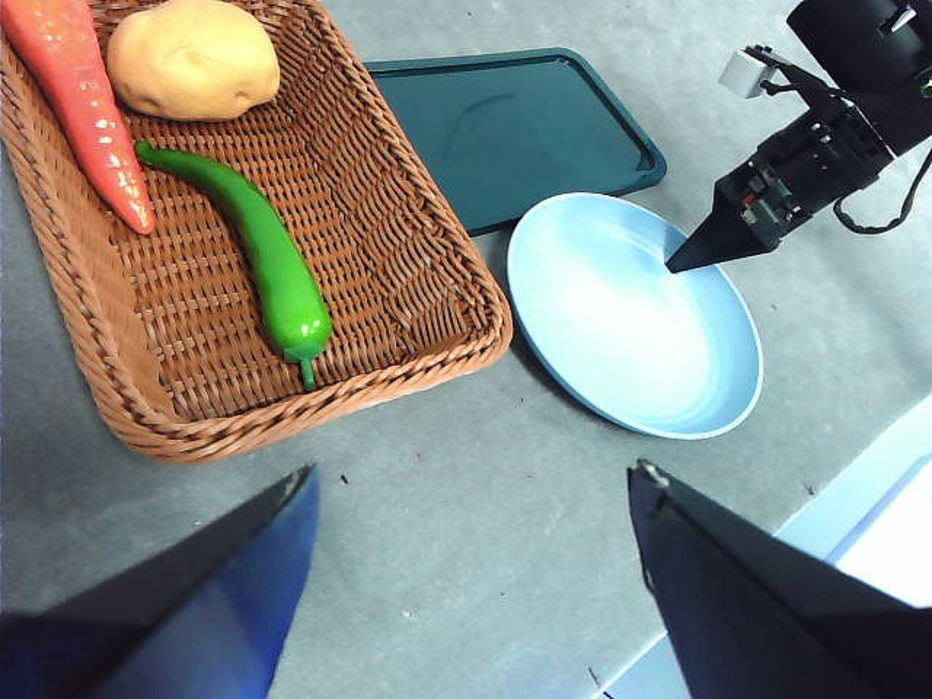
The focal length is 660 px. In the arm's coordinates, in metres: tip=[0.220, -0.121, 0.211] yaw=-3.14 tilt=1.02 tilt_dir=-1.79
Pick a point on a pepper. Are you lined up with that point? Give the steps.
Pepper: pixel (264, 255)
Where the gripper would land if it went straight down: (322, 668)
Error right in the image: about -0.060 m
Error up in the image: about 0.177 m
Image right, in the arm's axes = (cos(yaw), sin(yaw)) = (cos(-3.14), sin(-3.14)) = (-1.000, -0.002)
Image up, in the arm's axes = (-sin(yaw), cos(yaw)) = (0.002, -1.000)
Move = error right * image right + error up * image up = -0.060 * (-1.000, -0.002) + 0.177 * (0.002, -1.000) = (0.060, -0.177) m
Goal = tip + move = (0.220, -0.121) + (0.060, -0.177) = (0.280, -0.298) m
Distance to move = sqrt(0.060^2 + (-0.177)^2) = 0.187 m
Lined up (within 0.02 m)? 0.187 >= 0.02, so no
